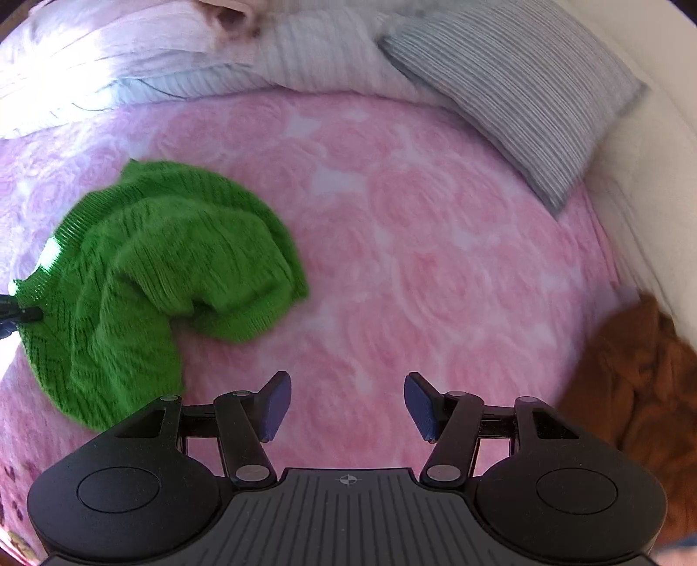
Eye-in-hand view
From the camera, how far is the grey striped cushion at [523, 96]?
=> ~16 inches.
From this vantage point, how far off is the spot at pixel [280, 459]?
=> ~12 inches.
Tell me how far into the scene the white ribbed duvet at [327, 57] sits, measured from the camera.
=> ~17 inches.
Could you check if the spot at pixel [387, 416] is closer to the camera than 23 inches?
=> Yes.
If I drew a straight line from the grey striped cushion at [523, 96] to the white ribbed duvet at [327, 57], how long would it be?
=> ~14 inches.
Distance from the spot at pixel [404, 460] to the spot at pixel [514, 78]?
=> ~24 inches.
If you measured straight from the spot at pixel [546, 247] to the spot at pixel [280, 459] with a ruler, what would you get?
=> ~19 inches.
